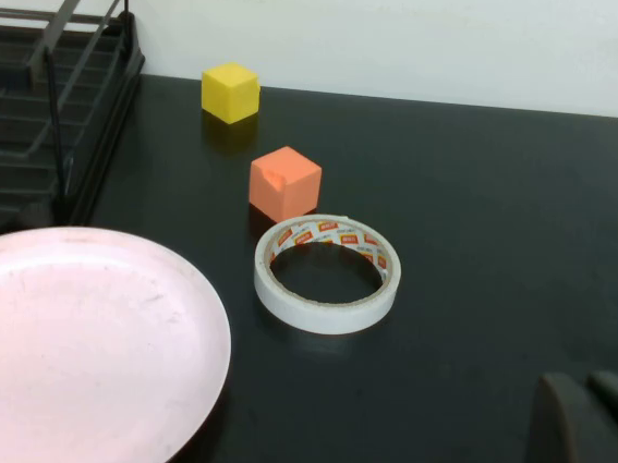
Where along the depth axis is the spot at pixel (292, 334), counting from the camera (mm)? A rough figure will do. 412 mm, roughly.
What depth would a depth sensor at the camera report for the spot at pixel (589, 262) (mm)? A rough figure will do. I'd estimate 510 mm.
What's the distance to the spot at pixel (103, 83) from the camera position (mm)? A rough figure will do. 564 mm or so.
